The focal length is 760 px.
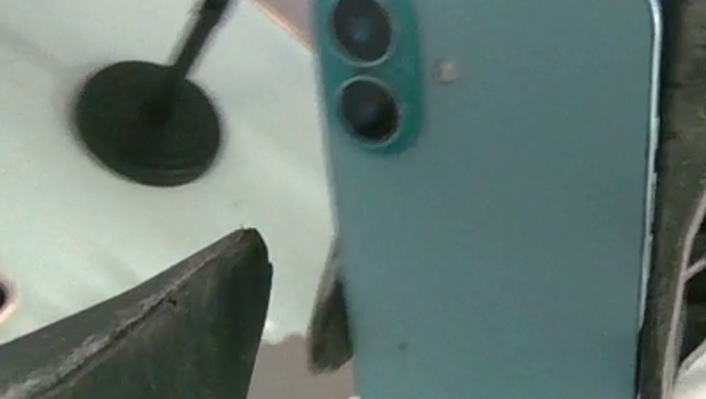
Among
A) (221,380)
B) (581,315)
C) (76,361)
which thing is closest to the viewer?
(76,361)

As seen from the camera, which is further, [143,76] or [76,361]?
[143,76]

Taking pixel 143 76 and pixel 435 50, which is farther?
pixel 143 76

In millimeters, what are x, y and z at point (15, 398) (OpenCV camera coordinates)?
(-31, 18, 79)

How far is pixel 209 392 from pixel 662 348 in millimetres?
94

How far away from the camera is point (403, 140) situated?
15.8cm

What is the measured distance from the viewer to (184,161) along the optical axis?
60.6 cm

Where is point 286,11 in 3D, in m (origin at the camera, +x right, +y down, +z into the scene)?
(-0.069, -0.207, 0.851)

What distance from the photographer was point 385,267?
176 millimetres

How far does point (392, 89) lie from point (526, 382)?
7.4 centimetres

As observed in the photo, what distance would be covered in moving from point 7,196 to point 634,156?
48.6 centimetres

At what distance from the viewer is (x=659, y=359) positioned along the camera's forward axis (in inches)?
6.17

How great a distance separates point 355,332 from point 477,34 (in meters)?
0.08

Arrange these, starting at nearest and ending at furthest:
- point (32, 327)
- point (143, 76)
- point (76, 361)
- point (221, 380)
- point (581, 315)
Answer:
point (76, 361), point (221, 380), point (581, 315), point (32, 327), point (143, 76)

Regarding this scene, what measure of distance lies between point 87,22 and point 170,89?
11.0cm

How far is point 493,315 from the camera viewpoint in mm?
167

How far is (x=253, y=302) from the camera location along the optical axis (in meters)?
0.14

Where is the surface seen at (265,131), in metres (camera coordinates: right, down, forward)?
(-0.072, -0.060, 0.680)

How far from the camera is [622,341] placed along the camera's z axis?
0.16 metres

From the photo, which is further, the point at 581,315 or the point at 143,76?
the point at 143,76

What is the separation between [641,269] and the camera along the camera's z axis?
14.9cm

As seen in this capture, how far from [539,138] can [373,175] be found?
0.125 ft

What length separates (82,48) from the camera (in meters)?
0.64
